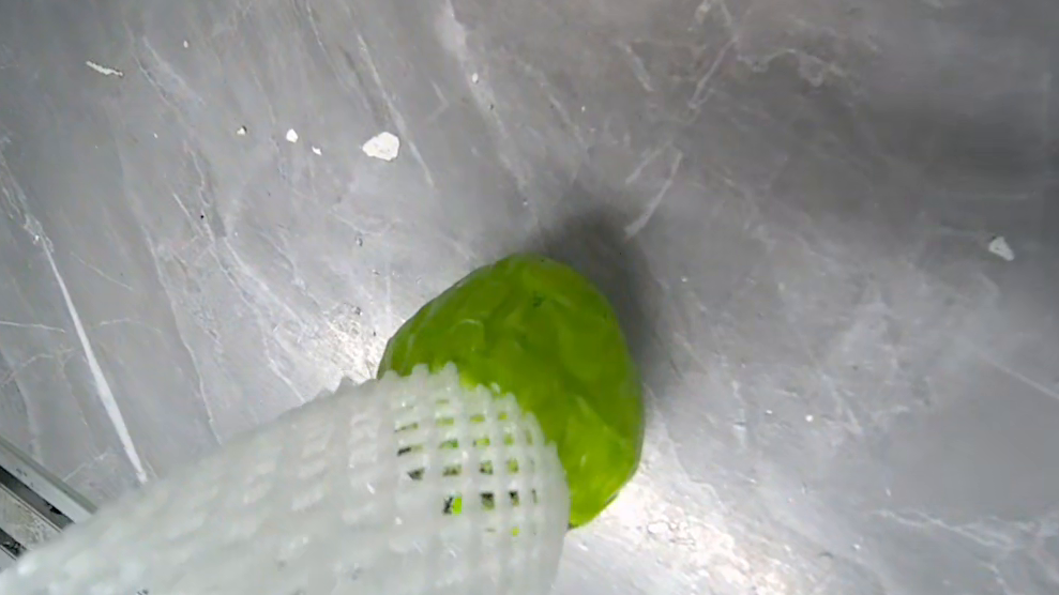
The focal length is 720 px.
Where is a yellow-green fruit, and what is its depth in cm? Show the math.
Location: (525, 329)
Endpoints: (442, 294), (641, 450)
Apparent size = √((641 − 442)² + (450 − 294)²) = 253 px
True size ≈ 6.4 cm
Distance = focal length × true size / apparent size = 720 × 6.4 / 253 = 18.2 cm
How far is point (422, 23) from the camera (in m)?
0.23
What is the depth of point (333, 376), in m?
0.27
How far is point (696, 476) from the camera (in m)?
0.22
